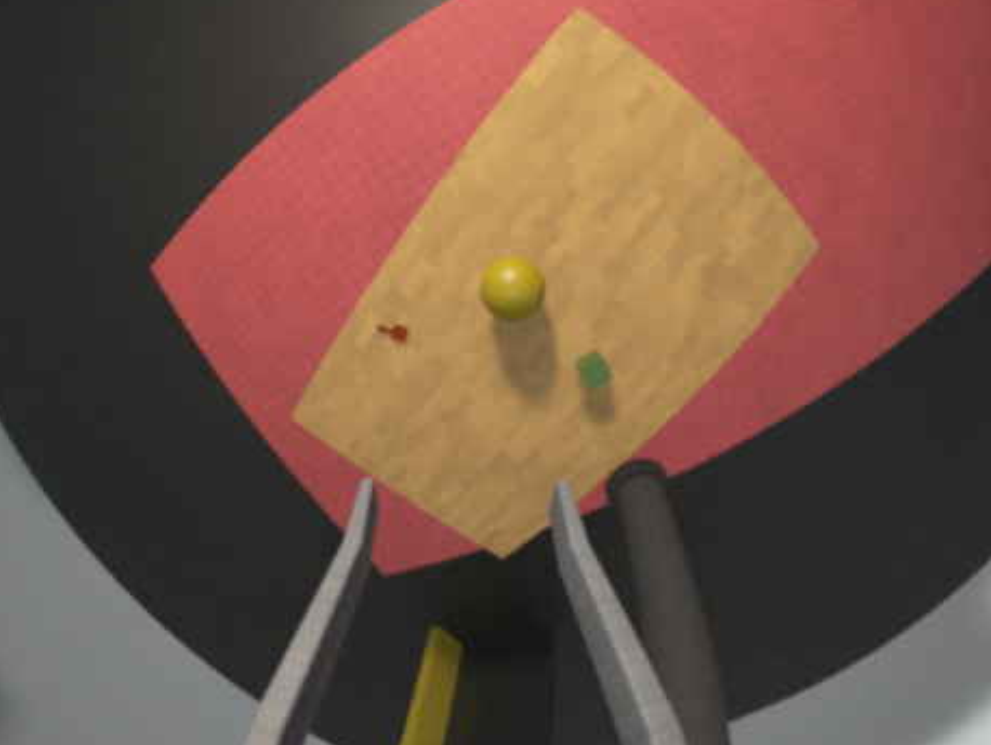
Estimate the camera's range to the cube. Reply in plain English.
The distance from the camera to the cube is 44.0 cm.
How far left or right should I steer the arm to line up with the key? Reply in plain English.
To be in line with the key, the fingertips should slide 7.2 cm left.
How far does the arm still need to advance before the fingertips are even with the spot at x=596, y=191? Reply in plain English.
The forward distance from the fingertips along the approach axis to the spot at x=596, y=191 is 34.0 cm.
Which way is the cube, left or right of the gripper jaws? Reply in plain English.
Measured against the claw, the cube lies right.
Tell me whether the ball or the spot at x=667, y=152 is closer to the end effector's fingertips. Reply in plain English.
Checking the ball against the spot at x=667, y=152, the one nearer my gripper is the ball.
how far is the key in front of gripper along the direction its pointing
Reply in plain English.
Projected onto the approach axis, the distance from the fingertips to the key comes to 34.0 cm.
